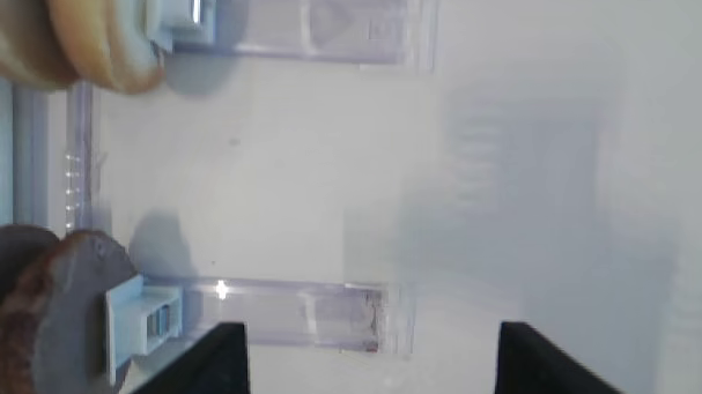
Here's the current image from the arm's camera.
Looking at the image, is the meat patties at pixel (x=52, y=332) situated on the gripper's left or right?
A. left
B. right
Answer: A
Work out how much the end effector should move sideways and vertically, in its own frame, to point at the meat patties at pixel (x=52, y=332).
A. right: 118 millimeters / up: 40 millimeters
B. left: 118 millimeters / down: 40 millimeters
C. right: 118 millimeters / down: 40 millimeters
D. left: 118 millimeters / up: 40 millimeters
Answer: B
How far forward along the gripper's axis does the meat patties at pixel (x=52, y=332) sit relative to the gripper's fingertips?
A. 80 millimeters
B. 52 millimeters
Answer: A
